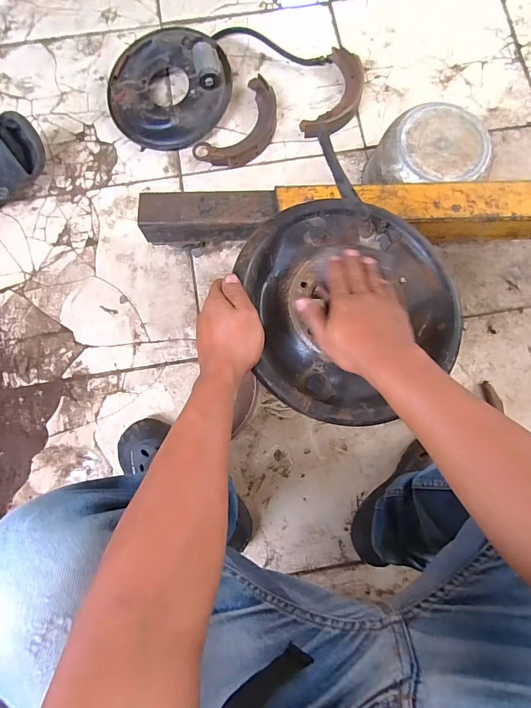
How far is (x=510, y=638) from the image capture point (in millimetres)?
313

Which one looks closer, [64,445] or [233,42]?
[64,445]

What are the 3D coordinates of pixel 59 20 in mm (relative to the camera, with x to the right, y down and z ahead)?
(-476, -771, 891)

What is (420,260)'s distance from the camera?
0.474m

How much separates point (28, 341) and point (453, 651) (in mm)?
816

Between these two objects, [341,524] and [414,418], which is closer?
[414,418]

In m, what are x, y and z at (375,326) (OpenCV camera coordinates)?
(0.104, -0.026, 0.367)

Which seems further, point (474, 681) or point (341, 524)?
point (341, 524)

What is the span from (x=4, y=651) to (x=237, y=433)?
0.494 meters

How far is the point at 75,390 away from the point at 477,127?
88.8 centimetres

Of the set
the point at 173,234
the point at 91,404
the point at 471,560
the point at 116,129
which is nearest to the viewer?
the point at 471,560

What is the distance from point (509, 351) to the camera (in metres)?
0.746

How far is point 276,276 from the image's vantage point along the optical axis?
46.8 centimetres

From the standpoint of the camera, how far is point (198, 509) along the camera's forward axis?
27.3cm

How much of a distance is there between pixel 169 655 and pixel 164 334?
1.979 feet

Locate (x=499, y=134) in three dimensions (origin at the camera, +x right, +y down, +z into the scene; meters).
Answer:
(0.508, -0.477, 0.838)

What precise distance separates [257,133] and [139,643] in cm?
88.1

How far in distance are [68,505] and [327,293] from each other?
313mm

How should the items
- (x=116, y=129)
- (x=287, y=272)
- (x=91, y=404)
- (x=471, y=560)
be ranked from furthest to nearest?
(x=116, y=129)
(x=91, y=404)
(x=287, y=272)
(x=471, y=560)

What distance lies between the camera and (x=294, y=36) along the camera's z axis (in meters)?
0.880

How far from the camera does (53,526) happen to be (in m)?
0.271

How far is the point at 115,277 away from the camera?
0.782 meters

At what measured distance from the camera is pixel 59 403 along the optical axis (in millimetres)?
739
